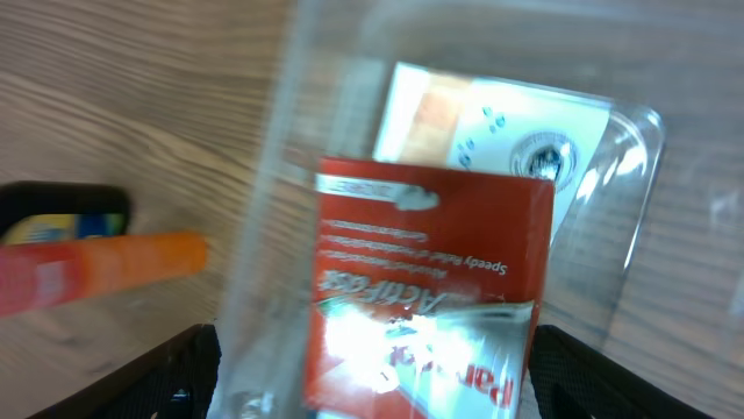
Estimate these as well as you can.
Query: Horizontal alignment with the orange tube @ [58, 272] requires moving which way, left or right?
Result: Left
